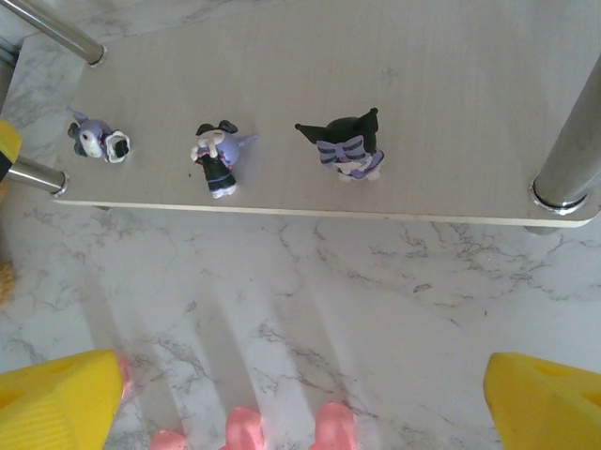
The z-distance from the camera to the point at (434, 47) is 10.7 inches.
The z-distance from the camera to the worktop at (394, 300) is 11.8 inches.
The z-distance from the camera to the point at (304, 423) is 12.0 inches.
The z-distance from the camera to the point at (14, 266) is 19.8 inches.
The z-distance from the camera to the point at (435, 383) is 10.8 inches.
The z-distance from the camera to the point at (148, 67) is 15.5 inches.
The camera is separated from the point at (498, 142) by 9.3 inches.
